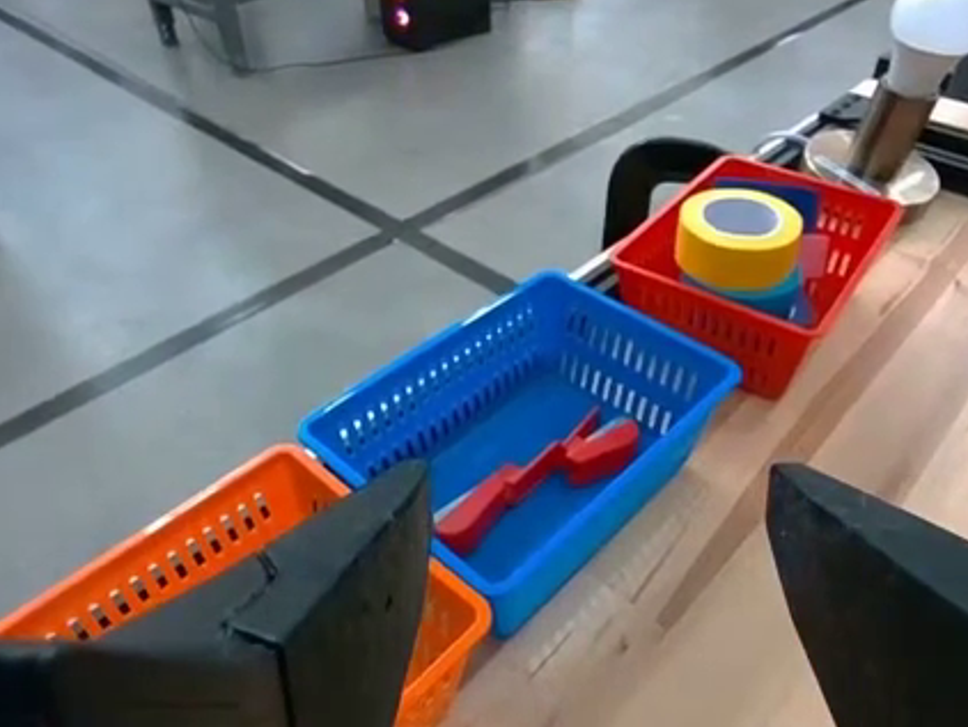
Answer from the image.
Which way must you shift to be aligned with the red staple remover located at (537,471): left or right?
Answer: left
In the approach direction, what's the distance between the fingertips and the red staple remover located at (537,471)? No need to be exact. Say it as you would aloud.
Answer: twenty centimetres
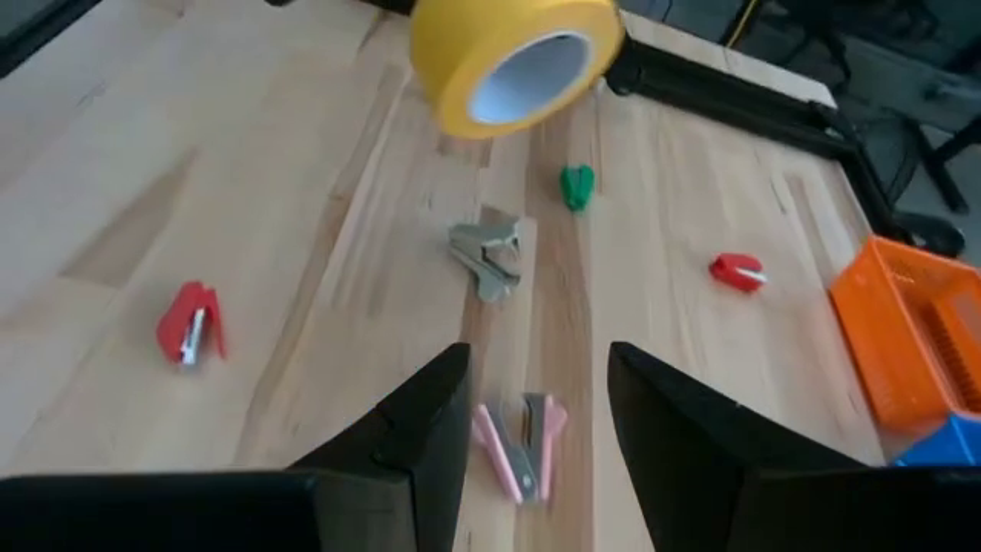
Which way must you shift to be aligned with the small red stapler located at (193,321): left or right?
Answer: left
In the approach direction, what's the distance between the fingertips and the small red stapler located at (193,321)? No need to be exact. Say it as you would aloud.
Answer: thirteen centimetres
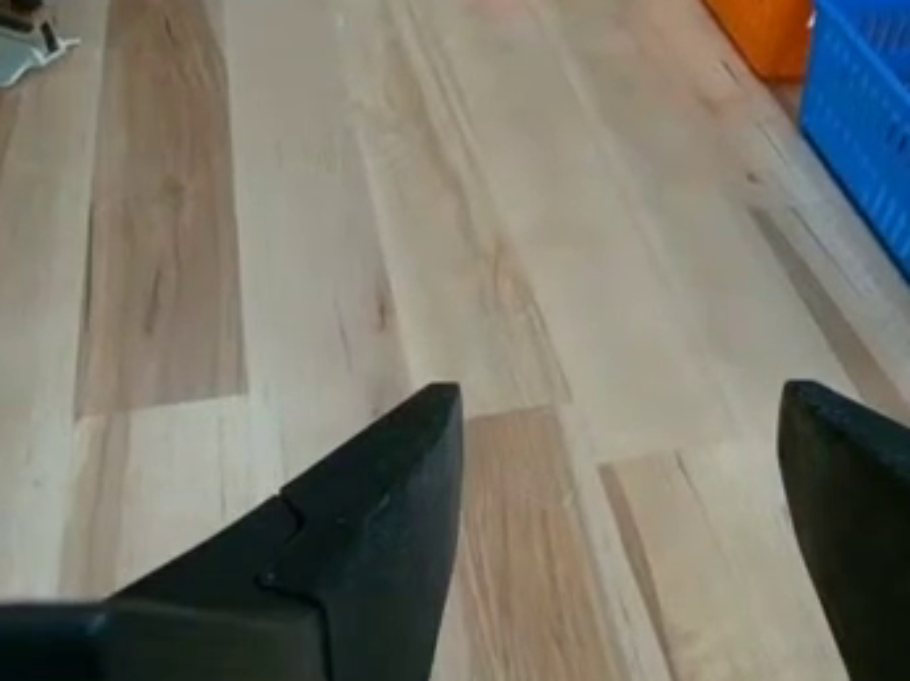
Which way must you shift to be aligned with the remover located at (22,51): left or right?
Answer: left
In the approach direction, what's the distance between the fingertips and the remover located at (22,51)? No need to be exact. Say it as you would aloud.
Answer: twenty-one centimetres
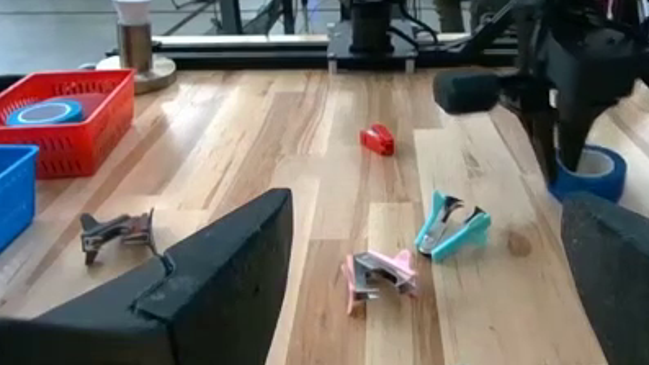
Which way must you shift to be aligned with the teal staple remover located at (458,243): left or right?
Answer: right
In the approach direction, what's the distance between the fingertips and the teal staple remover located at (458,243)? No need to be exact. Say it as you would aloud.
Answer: twenty-three centimetres
